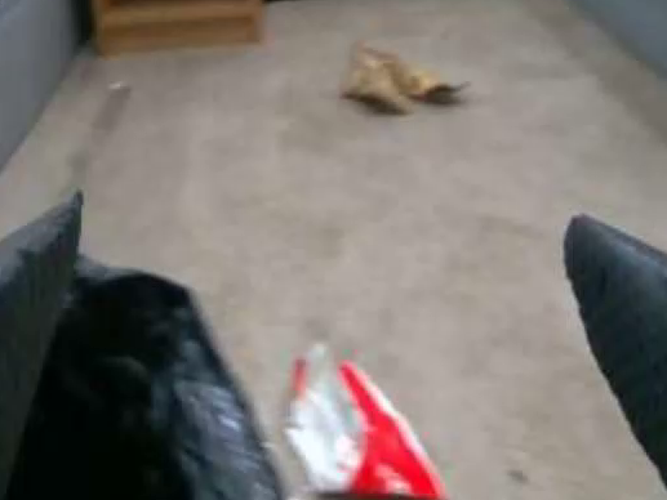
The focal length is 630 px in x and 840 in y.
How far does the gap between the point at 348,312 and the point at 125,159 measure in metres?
0.534

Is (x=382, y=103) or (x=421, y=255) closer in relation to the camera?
(x=421, y=255)

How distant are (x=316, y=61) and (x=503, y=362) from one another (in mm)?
866

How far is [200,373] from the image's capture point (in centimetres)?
23.2

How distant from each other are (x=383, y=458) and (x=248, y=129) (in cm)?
69.5

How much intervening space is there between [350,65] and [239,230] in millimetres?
601

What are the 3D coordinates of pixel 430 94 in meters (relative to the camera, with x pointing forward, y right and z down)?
(1.257, 0.187, -0.230)

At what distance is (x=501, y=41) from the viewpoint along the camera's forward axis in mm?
1488

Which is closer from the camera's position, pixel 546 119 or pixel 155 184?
pixel 155 184

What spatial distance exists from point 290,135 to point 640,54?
0.780 metres

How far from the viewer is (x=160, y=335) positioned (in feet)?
0.785

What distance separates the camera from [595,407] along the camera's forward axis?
2.127 ft

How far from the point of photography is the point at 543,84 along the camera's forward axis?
4.239 ft

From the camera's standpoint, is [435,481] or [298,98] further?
[298,98]

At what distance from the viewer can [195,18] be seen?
151.6cm

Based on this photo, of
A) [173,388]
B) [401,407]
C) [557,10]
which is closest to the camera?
[173,388]

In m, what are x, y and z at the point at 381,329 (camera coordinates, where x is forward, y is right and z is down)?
(0.737, 0.053, 0.068)

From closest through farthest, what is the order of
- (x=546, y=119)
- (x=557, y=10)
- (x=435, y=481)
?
(x=435, y=481) → (x=546, y=119) → (x=557, y=10)

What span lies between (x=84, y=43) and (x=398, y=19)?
810mm

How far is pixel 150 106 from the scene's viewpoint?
1.258 meters

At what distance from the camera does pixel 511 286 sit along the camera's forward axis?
0.799m

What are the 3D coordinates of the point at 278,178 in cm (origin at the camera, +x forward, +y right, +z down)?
(101.8, -9.2, -8.8)

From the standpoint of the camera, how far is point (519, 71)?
1.345 metres
